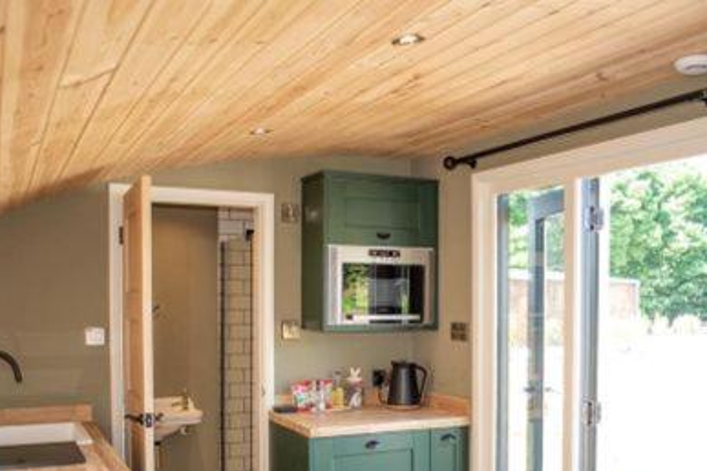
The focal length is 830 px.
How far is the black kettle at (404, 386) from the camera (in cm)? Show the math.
Endpoints: (406, 360), (406, 407)
True span ≈ 24.3 cm
Span in the image = 407 − 360 = 47 px
Distance = focal length × true span / span in the image = 830 × 24.3 / 47 = 429.1 cm
